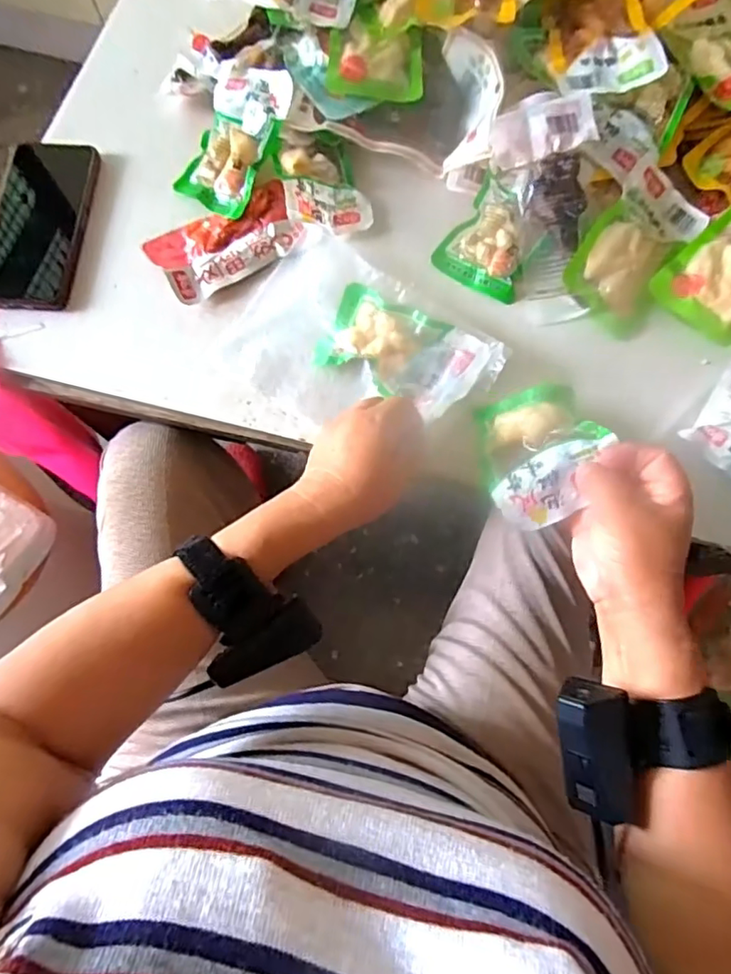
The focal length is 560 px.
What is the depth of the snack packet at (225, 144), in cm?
48.7
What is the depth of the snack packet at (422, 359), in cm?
43.8
